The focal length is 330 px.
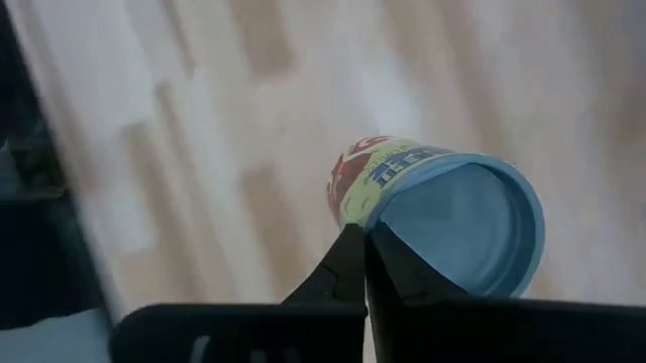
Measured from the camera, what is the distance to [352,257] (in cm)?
7.8

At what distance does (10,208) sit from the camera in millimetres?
282

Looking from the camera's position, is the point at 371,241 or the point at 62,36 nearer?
the point at 371,241

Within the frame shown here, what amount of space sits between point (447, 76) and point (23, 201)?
1.286 ft

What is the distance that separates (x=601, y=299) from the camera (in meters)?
0.310

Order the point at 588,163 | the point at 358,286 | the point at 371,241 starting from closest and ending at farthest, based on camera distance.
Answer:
1. the point at 358,286
2. the point at 371,241
3. the point at 588,163

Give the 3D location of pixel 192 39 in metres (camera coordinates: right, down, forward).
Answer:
(-0.118, -0.125, 0.283)

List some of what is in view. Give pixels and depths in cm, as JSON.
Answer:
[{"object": "blurred can", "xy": [443, 202], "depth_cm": 13.0}]

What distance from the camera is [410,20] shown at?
29.0cm

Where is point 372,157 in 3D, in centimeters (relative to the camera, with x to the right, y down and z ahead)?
(1.9, -1.1, 13.7)

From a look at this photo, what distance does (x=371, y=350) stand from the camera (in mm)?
302

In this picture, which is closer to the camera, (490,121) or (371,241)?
(371,241)

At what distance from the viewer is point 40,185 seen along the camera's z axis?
0.928ft

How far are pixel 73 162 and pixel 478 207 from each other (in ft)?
1.062

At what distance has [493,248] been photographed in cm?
13.3

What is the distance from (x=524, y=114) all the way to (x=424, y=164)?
0.802 ft

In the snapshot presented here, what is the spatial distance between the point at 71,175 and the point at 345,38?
0.270 metres

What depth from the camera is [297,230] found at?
29.6 centimetres
